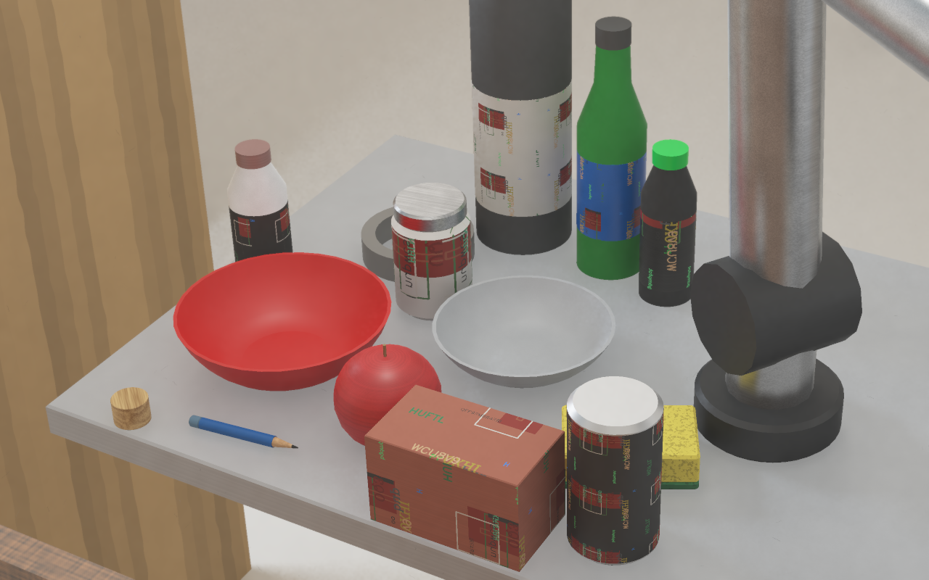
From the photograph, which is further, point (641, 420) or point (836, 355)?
point (836, 355)

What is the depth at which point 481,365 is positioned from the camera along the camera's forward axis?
1472 millimetres

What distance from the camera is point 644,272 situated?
1.54 meters

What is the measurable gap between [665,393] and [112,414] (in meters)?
0.44

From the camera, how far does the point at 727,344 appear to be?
1.33 m

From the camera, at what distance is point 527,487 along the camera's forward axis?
4.058 ft

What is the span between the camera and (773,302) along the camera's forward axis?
1.29 m

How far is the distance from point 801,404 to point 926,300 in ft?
0.79

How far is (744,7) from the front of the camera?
3.987 feet

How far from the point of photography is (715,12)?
12.348 feet

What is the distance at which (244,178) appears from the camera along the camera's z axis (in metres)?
1.53

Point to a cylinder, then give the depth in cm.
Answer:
(131, 408), 140.8 cm

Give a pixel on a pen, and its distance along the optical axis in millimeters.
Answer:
(238,432), 1399 millimeters

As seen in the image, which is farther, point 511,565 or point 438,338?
point 438,338

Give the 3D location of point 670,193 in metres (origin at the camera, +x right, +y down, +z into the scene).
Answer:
(0.171, -0.080, 1.488)

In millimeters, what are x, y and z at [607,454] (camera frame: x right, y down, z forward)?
(96, 111, 1210)

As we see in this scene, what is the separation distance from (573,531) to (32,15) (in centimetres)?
79.1

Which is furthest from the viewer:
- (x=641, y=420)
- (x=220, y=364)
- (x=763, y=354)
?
(x=220, y=364)

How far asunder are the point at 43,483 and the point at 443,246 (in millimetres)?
648
